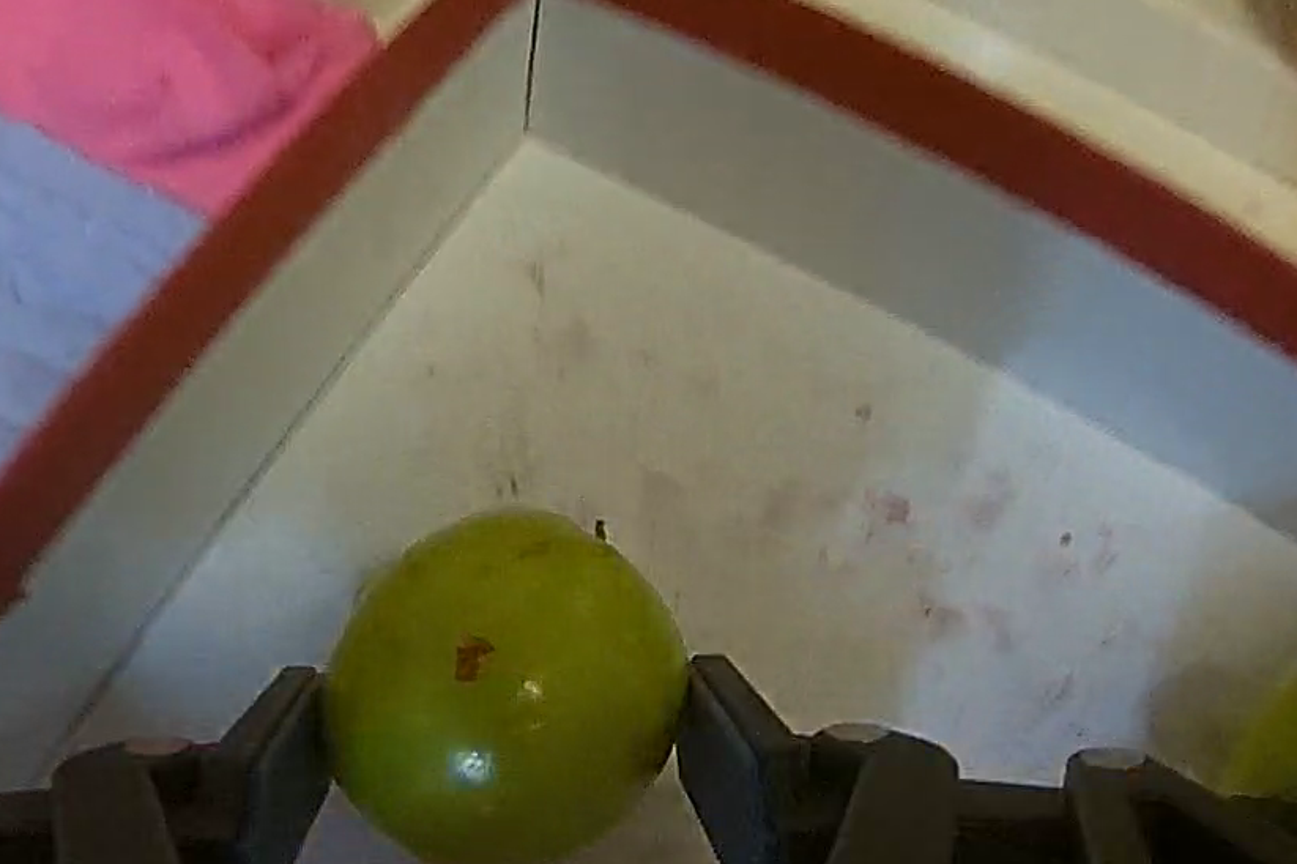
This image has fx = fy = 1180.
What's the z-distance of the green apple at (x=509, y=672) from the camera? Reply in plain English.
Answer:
I'd say 12.6 cm.
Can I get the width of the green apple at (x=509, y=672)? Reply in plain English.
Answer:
It measures about 4.3 cm.
